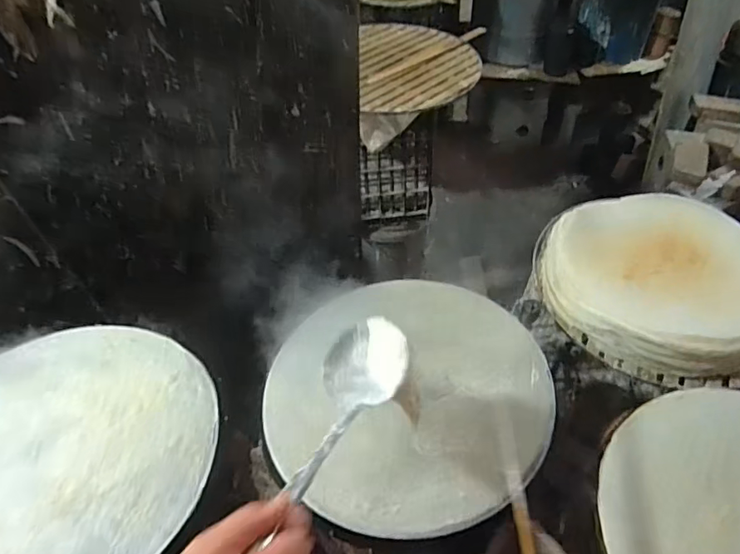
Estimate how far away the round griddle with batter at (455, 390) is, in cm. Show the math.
Endpoints: (262, 410), (555, 410)
Real span: about 38.3 cm
Apparent span = 555 - 262 = 293 px
Focal length: about 520 px
Depth = focal length * real span / apparent span = 520 * 38.3 / 293 = 68.0 cm
